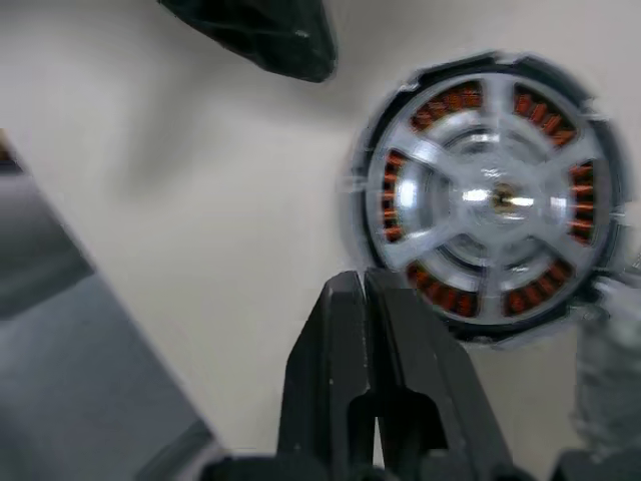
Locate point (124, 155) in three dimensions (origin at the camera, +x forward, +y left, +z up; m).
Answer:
(0.141, 0.069, 0.029)

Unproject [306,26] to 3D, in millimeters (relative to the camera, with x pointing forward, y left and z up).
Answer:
(105, 3, 56)

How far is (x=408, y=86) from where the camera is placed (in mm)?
123

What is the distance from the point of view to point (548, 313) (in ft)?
0.375

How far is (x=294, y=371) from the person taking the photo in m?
0.068

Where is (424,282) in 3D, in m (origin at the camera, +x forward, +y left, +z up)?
(0.118, -0.032, -0.013)

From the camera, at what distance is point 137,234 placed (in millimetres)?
140

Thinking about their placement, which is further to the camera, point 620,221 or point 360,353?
point 620,221

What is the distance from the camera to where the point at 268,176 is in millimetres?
146

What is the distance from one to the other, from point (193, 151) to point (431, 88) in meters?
0.084

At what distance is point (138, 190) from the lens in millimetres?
141

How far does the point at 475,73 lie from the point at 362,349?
0.100 m

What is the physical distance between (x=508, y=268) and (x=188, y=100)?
0.397 feet

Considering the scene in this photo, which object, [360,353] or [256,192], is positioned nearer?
[360,353]

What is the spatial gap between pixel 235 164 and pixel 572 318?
0.400ft

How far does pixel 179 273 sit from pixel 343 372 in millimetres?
96

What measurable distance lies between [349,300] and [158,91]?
110mm

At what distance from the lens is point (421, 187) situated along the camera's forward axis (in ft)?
0.403

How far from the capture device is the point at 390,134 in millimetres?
125

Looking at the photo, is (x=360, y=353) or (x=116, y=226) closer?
(x=360, y=353)

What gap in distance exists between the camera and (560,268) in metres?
0.115
